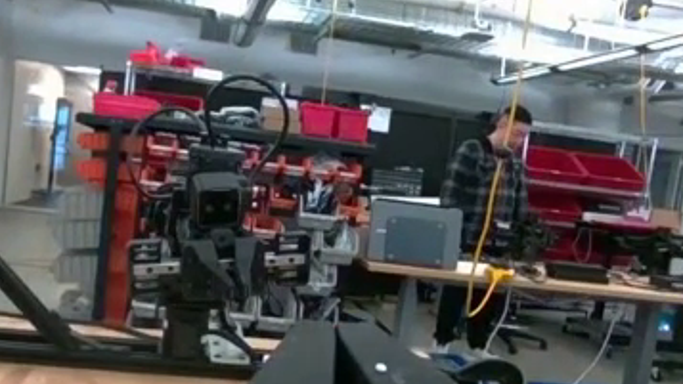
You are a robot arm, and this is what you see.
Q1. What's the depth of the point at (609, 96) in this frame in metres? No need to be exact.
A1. 5.3

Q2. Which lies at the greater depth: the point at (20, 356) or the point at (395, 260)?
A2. point at (395, 260)

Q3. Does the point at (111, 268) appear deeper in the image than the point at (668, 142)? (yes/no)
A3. No.

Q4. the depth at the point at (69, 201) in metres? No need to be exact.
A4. 2.5

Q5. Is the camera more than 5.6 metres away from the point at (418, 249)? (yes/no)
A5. No.

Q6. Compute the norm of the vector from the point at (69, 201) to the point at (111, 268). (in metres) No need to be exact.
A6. 0.4

